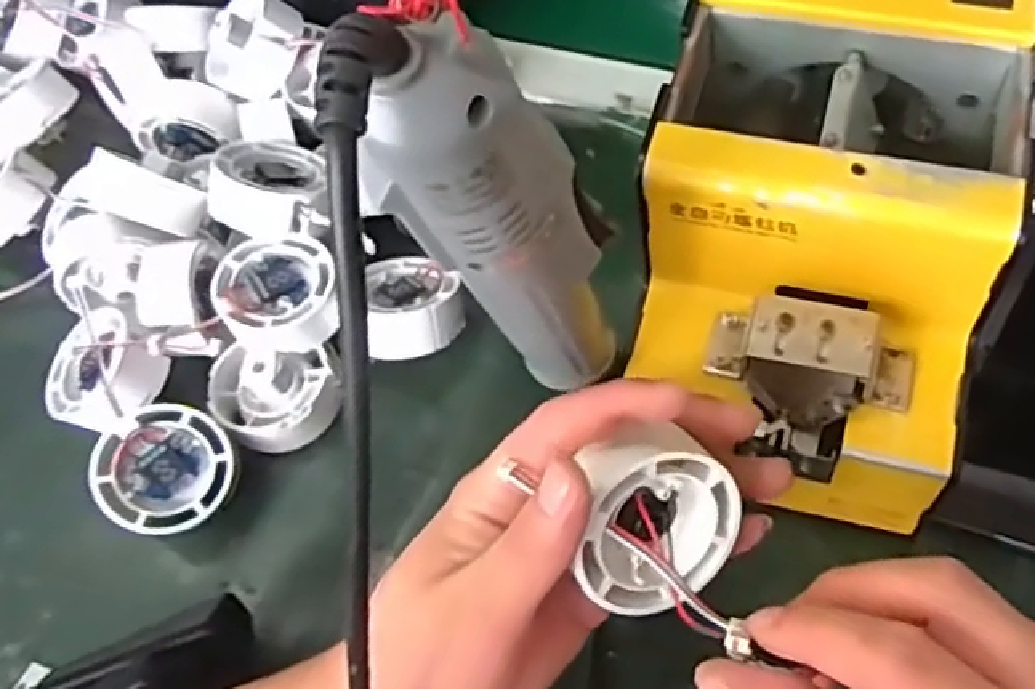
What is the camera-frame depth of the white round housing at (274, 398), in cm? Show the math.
Opposite edges: (207, 398), (341, 398)
Physical size across the view ≈ 6.1 cm
Size in pixels = 341 − 207 = 134 px
Focal length ≈ 910 px
Distance = focal length × physical size ÷ size in pixels = 910 × 6.1 ÷ 134 = 41.4 cm
